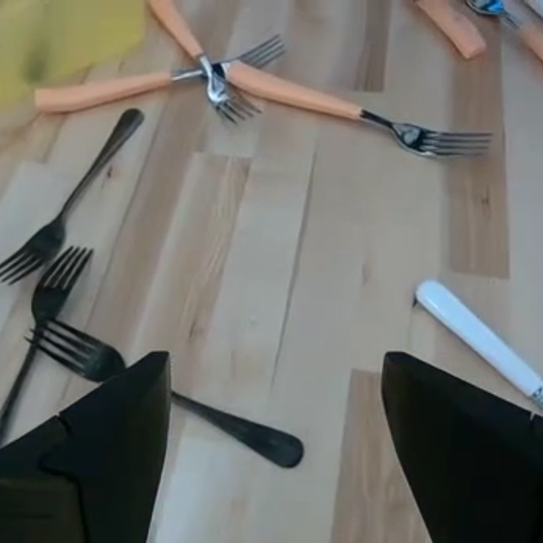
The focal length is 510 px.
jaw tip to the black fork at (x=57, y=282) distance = 257 mm.
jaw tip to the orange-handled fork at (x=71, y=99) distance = 364 mm.
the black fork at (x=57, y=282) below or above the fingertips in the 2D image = Above.
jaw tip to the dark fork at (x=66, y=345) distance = 234 mm.
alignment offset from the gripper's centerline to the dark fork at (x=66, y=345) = Left 113 mm, down 86 mm.
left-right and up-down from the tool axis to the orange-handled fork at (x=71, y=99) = Left 138 mm, up 58 mm.
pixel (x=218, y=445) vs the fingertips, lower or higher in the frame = Lower.
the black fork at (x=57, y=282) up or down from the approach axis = Down.
